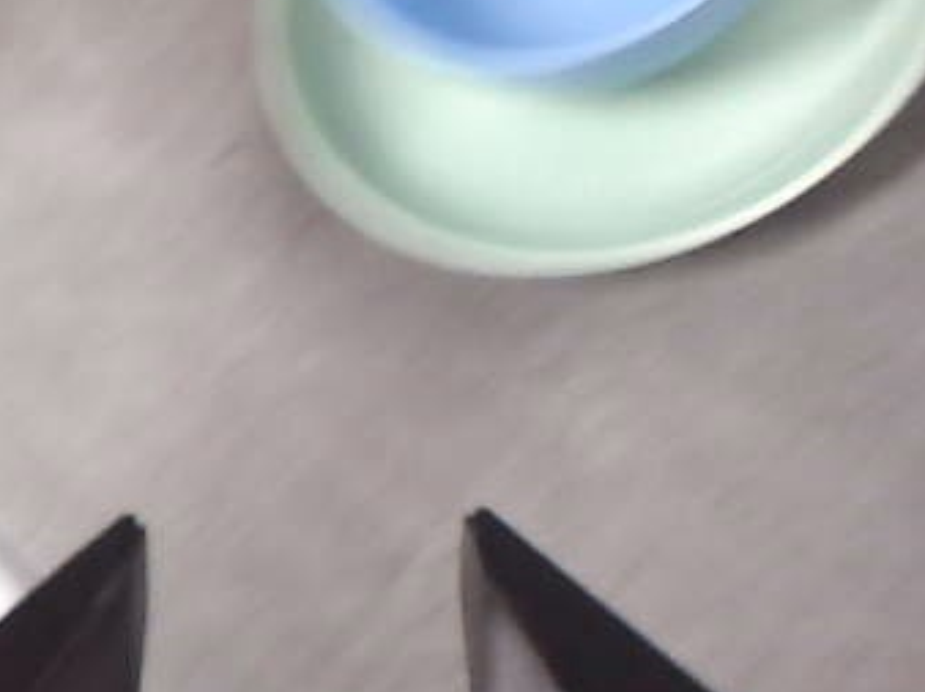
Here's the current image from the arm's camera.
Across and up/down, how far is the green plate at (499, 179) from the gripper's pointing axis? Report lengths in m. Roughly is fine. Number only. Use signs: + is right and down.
[0.06, 0.04]
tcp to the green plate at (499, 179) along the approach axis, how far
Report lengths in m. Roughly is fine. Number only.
0.24
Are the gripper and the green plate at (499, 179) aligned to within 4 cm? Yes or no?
No
